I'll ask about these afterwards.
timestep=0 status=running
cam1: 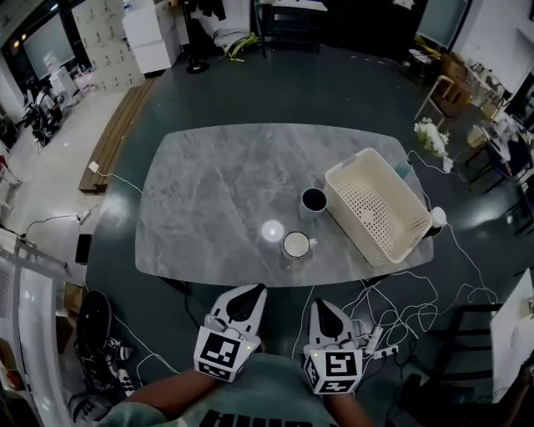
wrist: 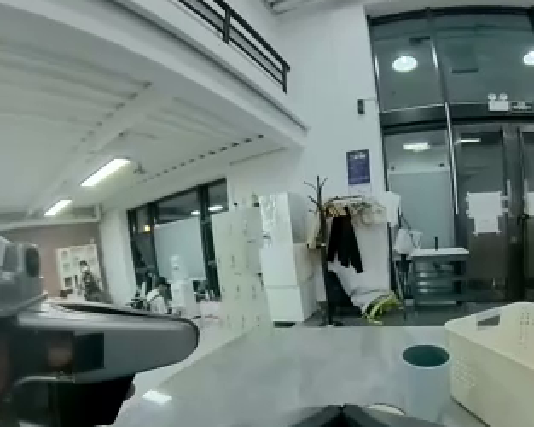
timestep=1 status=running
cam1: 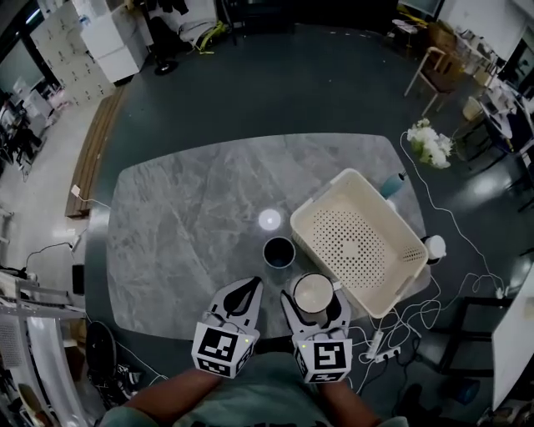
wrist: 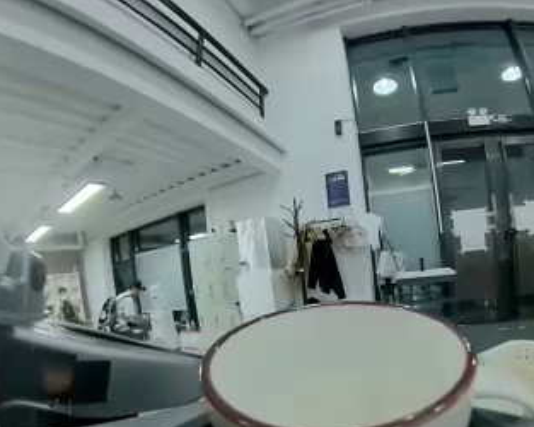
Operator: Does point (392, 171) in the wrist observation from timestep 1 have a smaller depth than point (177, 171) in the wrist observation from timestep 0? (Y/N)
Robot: Y.
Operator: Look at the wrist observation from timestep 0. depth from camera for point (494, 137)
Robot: 2.59 metres.
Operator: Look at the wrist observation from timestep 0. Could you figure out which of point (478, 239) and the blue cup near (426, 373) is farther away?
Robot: Point (478, 239).
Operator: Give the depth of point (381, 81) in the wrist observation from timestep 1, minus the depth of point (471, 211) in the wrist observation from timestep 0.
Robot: 0.84 metres.
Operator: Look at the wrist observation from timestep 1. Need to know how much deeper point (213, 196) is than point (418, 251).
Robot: 1.42 metres.
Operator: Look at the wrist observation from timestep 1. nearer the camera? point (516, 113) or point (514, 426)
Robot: Point (514, 426).
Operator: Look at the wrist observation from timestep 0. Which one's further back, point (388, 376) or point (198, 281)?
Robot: Point (198, 281).
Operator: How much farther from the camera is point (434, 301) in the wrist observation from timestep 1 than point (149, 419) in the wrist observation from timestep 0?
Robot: 2.21 metres.
